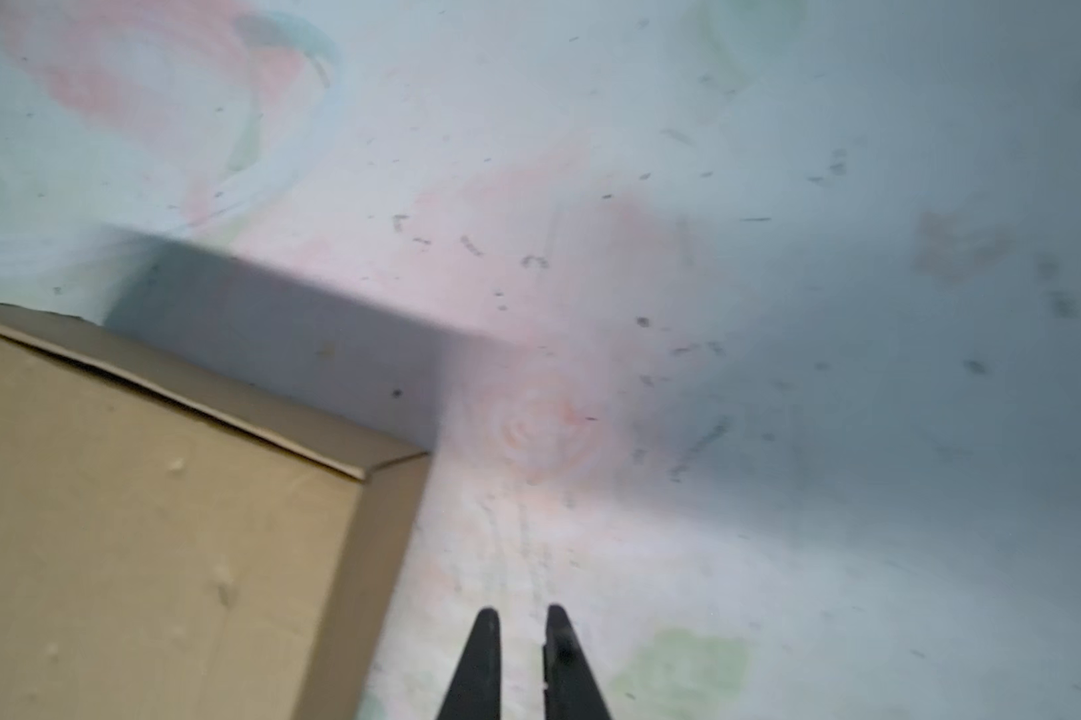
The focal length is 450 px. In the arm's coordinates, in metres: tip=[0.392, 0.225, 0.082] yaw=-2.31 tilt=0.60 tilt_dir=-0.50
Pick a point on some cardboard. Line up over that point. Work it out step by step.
Cardboard: pixel (139, 532)
Going straight down, the gripper lands at: (541, 547)
Error right in the picture ≈ -0.107 m
Error up in the picture ≈ 0.013 m
Picture right, in the arm's axes = (cos(yaw), sin(yaw)) = (cos(-2.31), sin(-2.31)) = (-0.674, -0.739)
Picture up, in the arm's axes = (-sin(yaw), cos(yaw)) = (0.739, -0.674)
Move = error right × picture right + error up × picture up = -0.107 × (-0.674, -0.739) + 0.013 × (0.739, -0.674) = (0.082, 0.070) m
Goal = tip + move = (0.392, 0.225) + (0.082, 0.070) = (0.474, 0.295) m
Length of the move = √(0.082² + 0.070²) = 0.108 m
Lined up already (within 0.02 m)? 0.108 ≥ 0.02, so no
